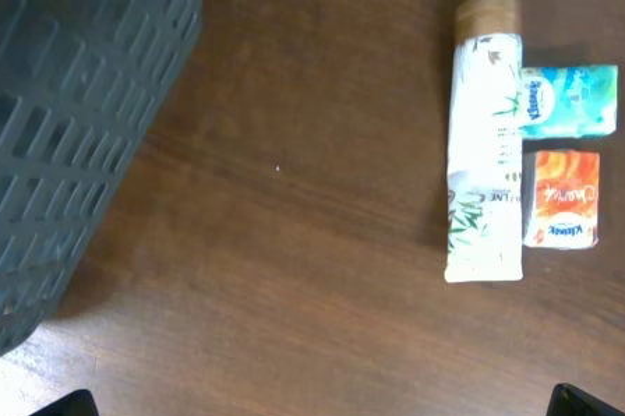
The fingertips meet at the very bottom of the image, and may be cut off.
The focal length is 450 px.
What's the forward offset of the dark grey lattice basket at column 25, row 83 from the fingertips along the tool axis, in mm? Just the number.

141

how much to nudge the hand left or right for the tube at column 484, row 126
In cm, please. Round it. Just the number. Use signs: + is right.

12

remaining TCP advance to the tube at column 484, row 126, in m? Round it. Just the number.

0.27

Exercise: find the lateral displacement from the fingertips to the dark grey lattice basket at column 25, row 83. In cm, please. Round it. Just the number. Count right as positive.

-13

